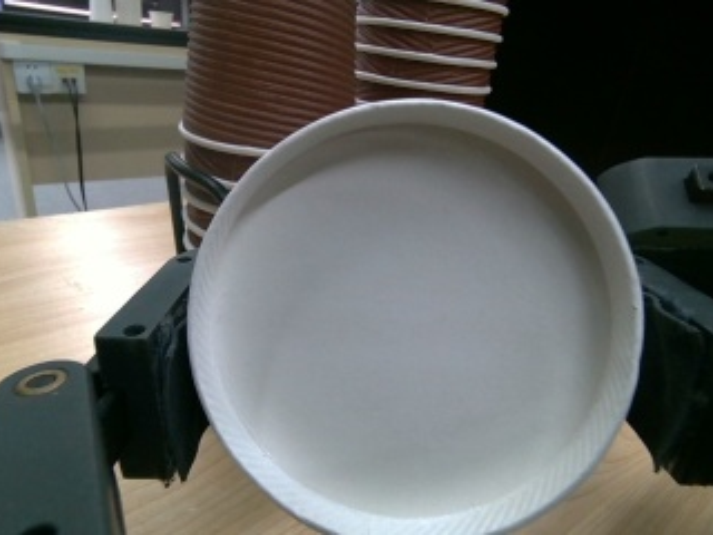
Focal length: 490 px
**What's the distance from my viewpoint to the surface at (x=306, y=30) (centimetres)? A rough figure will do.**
Its depth is about 20 centimetres.

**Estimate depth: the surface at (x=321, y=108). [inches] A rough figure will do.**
Depth: 8 inches.

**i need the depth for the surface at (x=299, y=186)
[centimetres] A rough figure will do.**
That's 8 centimetres.

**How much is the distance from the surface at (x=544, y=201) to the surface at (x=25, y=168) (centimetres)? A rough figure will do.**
168 centimetres

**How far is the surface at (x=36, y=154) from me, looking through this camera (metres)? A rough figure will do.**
It's 1.39 metres away.

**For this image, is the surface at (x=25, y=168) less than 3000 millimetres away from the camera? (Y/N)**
Y.

